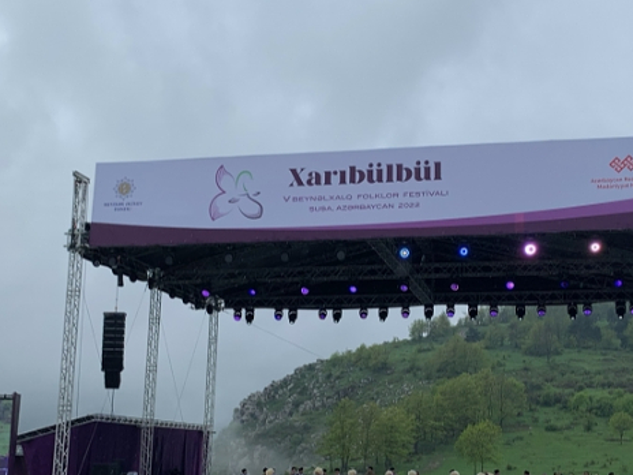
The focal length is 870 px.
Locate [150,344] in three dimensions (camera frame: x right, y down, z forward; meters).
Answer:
(-3.72, 2.43, 19.93)

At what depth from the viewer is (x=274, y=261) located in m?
19.0

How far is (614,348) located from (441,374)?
1528cm

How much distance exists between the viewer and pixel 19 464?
1934cm

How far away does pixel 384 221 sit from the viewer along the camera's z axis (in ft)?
51.1

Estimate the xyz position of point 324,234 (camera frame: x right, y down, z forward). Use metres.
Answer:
(0.14, -0.06, 15.73)

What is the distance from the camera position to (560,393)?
218 ft

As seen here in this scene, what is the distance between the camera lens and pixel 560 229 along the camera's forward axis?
1475 centimetres

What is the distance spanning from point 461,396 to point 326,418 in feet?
52.9

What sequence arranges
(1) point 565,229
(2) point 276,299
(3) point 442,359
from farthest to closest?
1. (3) point 442,359
2. (2) point 276,299
3. (1) point 565,229

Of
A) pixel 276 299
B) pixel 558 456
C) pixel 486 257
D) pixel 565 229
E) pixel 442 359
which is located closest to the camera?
pixel 565 229

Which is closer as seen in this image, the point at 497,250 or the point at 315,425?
the point at 497,250

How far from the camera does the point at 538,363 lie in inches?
2849

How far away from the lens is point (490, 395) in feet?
214

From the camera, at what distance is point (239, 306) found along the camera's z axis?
22399 millimetres

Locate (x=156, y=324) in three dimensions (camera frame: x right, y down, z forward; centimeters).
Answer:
(-365, 200, 2022)

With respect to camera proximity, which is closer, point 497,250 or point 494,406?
point 497,250

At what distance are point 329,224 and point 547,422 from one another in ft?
174

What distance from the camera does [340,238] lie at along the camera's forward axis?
617 inches

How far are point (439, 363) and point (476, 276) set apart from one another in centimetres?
5973

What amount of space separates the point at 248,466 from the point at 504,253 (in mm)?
64410

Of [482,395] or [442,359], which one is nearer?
[482,395]

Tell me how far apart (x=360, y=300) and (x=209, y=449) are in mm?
6655
